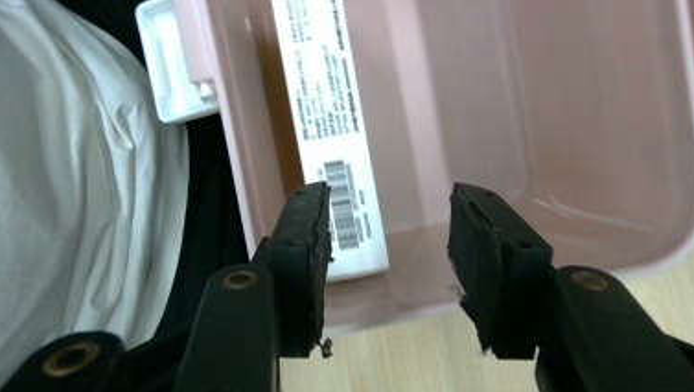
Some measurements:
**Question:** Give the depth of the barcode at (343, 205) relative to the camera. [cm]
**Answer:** It's roughly 16.7 centimetres from the lens.

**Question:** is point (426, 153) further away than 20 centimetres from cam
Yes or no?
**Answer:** Yes

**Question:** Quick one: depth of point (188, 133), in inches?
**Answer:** That's 13.2 inches.

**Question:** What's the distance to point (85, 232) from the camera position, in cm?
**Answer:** Point (85, 232) sits about 28.1 centimetres away.

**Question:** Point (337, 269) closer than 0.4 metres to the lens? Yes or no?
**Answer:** Yes

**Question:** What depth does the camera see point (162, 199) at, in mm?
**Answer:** Somewhere near 327 millimetres.

